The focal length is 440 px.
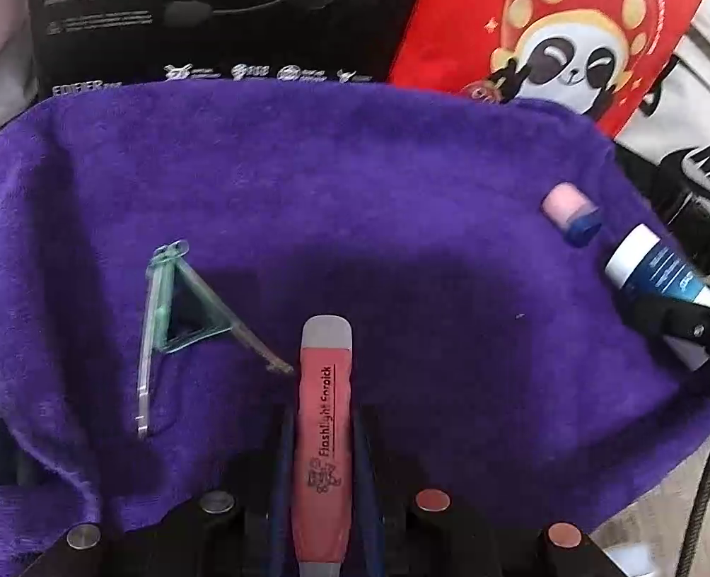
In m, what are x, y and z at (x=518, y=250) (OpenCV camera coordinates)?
(0.084, -0.020, 0.211)

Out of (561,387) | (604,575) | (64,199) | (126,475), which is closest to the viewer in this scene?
(604,575)

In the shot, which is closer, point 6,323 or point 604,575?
point 604,575

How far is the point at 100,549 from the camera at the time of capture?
0.056 m

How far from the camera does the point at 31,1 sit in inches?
5.08

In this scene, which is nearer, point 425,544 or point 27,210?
point 425,544

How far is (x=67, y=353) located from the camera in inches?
4.26

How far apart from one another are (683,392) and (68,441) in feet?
0.913

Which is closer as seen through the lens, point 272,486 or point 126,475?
point 272,486

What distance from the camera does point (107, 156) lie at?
0.153m

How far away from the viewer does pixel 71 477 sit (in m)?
0.079

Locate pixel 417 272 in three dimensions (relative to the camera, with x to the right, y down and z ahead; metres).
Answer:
(0.026, -0.007, 0.181)

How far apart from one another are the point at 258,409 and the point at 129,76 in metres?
0.186

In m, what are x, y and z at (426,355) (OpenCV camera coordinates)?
(0.027, 0.025, 0.159)

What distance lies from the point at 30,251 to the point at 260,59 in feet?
0.534

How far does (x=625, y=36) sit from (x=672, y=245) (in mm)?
153

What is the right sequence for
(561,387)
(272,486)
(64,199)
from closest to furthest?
(272,486) → (64,199) → (561,387)

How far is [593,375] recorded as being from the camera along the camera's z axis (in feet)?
0.584

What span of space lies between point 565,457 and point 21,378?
0.186 m

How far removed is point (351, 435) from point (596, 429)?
0.118 meters

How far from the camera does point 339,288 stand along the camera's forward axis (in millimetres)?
165

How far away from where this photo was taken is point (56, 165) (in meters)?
0.134

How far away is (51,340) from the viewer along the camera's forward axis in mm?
99
